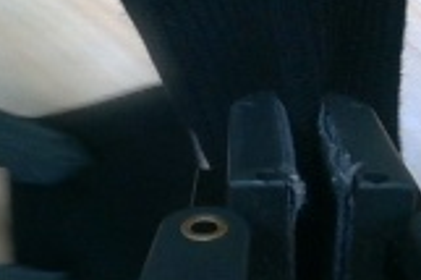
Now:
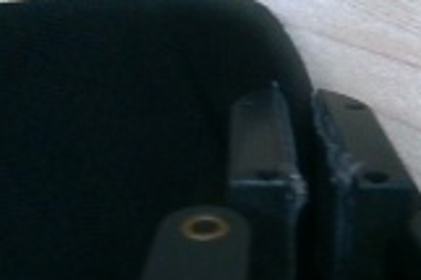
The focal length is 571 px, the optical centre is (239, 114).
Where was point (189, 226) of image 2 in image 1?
on the gripper
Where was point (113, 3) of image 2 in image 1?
out of view
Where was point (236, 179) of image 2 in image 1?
on the gripper
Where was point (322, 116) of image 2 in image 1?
on the gripper
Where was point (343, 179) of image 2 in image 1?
on the gripper
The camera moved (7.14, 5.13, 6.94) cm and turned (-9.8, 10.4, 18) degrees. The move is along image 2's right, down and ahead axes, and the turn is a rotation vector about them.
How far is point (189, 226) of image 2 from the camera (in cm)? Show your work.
In image 1: it moves with the camera, so can't triangulate
Depth: about 7.1 cm
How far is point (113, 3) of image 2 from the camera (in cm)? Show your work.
In image 1: out of view, so can't triangulate
Depth: about 10.2 cm
